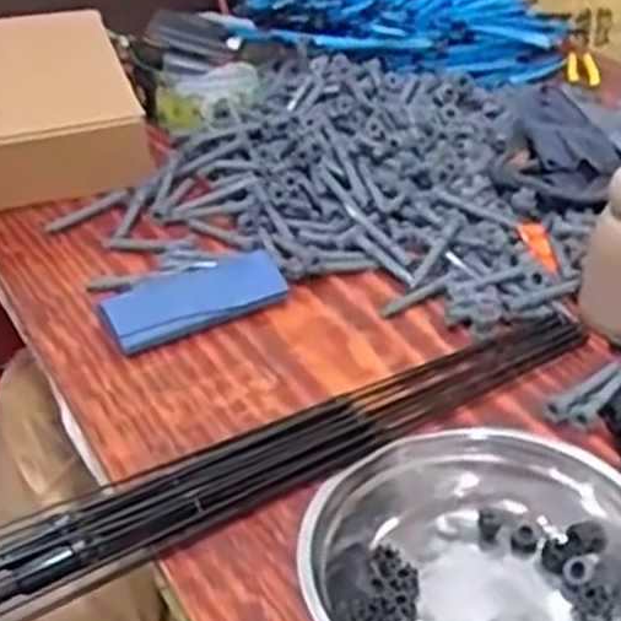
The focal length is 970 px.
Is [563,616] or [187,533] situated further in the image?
[187,533]

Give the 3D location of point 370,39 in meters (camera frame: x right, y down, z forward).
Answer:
(0.075, -0.341, 1.228)

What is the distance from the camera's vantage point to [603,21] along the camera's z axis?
2387 millimetres

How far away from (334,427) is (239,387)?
0.110 m

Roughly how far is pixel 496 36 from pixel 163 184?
1.814 feet

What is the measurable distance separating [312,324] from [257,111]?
36.9cm

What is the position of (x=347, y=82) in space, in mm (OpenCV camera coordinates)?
(44, -265, 1135)

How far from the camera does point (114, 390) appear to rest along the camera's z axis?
0.792m

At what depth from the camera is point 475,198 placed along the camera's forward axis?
0.985 metres

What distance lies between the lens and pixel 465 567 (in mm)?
641

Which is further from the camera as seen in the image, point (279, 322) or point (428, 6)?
point (428, 6)

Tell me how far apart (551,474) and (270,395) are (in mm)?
251

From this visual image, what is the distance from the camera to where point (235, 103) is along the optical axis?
3.813ft

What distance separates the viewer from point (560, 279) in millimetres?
891

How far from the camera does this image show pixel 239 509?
0.681 meters

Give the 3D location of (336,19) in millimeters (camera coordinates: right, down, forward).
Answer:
(35, -388, 1301)

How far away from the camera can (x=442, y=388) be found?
787mm

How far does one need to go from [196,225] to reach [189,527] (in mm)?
414

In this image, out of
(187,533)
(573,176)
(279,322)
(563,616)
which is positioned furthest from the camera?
(573,176)

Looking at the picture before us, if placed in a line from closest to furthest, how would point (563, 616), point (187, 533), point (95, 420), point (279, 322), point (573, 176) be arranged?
point (563, 616)
point (187, 533)
point (95, 420)
point (279, 322)
point (573, 176)

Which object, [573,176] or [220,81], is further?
[220,81]

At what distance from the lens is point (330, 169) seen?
101.9 centimetres

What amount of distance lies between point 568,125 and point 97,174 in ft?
1.683
